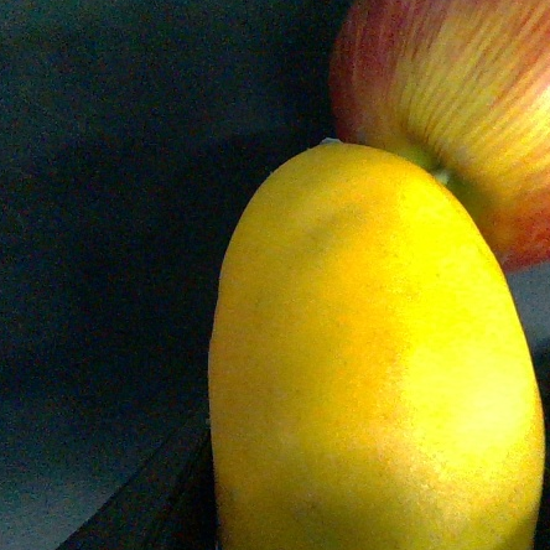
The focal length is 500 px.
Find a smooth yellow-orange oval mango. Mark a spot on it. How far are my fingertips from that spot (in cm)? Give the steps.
Where the fingertips would meet: at (346, 400), depth: about 10.0 cm
Smooth yellow-orange oval mango: at (377, 425), depth: about 6.0 cm
Ahead = object depth - fingertip depth = 6.0 - 10.0 = -4.0 cm
Right of the fingertips: about 0.1 cm
Down from the fingertips: about -0.6 cm
Distance = sqrt(ahead^2 + right^2 + down^2) = sqrt((-4.0)^2 + 0.1^2 + (-0.6)^2) = 4.0 cm
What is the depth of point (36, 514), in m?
0.126
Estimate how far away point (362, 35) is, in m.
0.091
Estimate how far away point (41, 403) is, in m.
0.128
